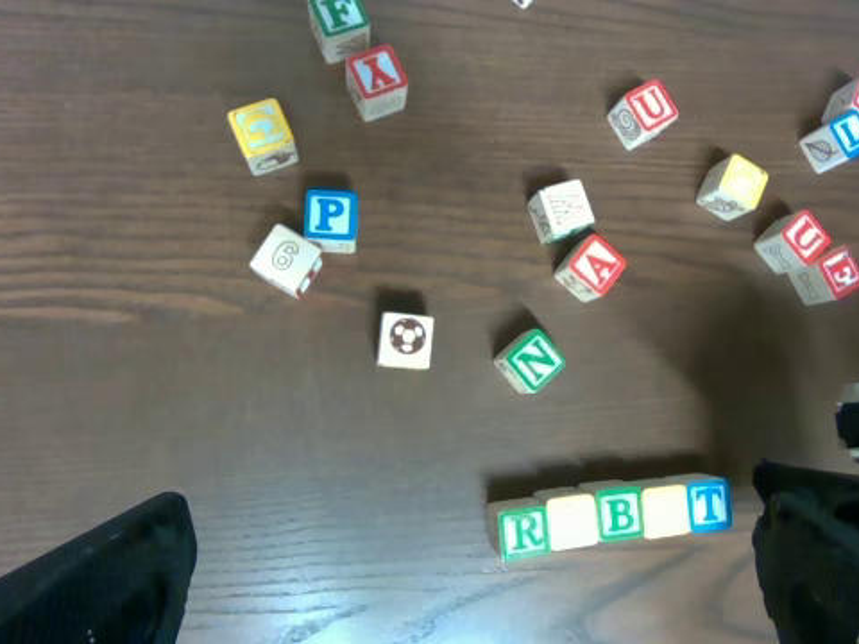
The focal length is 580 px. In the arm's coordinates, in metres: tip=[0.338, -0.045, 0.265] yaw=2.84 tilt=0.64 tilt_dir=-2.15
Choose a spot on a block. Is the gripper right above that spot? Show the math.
Block: pixel (260, 127)
Where the gripper would land: (378, 444)
Error right in the picture ≈ -0.077 m
Error up in the picture ≈ 0.183 m
Picture right, in the arm's axes = (cos(yaw), sin(yaw)) = (cos(2.84), sin(2.84)) = (-0.955, 0.297)
Picture up, in the arm's axes = (-sin(yaw), cos(yaw)) = (-0.297, -0.955)
Move = error right * picture right + error up * picture up = -0.077 * (-0.955, 0.297) + 0.183 * (-0.297, -0.955) = (0.019, -0.198) m
New position = tip + move = (0.338, -0.045) + (0.019, -0.198) = (0.357, -0.243) m
Distance to move = sqrt(0.019^2 + (-0.198)^2) = 0.199 m
Lined up (within 0.02 m)? 0.199 >= 0.02, so no
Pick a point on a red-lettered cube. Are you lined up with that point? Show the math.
Red-lettered cube: pixel (595, 265)
Where the gripper would land: (378, 444)
Error right in the picture ≈ 0.130 m
Error up in the picture ≈ 0.113 m
Picture right, in the arm's axes = (cos(yaw), sin(yaw)) = (cos(2.84), sin(2.84)) = (-0.955, 0.297)
Picture up, in the arm's axes = (-sin(yaw), cos(yaw)) = (-0.297, -0.955)
Move = error right * picture right + error up * picture up = 0.130 * (-0.955, 0.297) + 0.113 * (-0.297, -0.955) = (-0.158, -0.069) m
New position = tip + move = (0.338, -0.045) + (-0.158, -0.069) = (0.180, -0.114) m
Distance to move = sqrt((-0.158)^2 + (-0.069)^2) = 0.172 m
Lined up (within 0.02 m)? 0.172 >= 0.02, so no
